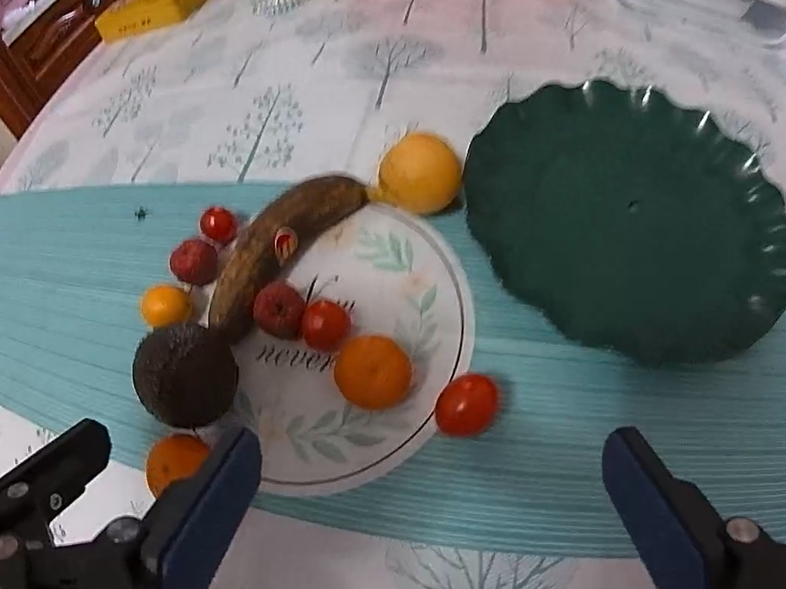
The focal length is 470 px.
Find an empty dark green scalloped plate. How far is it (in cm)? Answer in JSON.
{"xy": [631, 225], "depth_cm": 29.3}
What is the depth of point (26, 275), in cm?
32.9
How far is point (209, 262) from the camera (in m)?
0.293
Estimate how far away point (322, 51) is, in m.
0.432
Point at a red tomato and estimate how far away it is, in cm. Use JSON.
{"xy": [467, 404], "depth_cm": 22.7}
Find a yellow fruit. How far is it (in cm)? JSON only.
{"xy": [421, 173], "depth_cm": 28.1}
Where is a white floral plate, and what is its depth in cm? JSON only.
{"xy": [400, 449], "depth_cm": 24.6}
